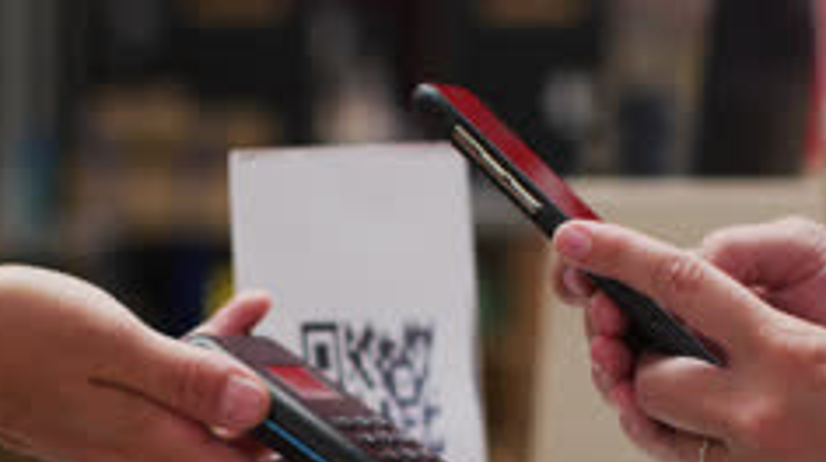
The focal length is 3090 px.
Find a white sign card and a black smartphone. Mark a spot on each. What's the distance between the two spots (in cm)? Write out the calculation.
White sign card: at (421, 376), depth: about 122.8 cm
Black smartphone: at (547, 208), depth: about 109.0 cm
Difference across the image: about 6.5 cm
Depth difference = 122.8 - 109.0 = 13.8 cm
Straight-line distance = sqrt(difference across the image^2 + depth difference^2) = sqrt(6.5^2 + 13.8^2) = 15.3 cm
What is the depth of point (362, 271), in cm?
120.8
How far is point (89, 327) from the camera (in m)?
1.03
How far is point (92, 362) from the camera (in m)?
1.04
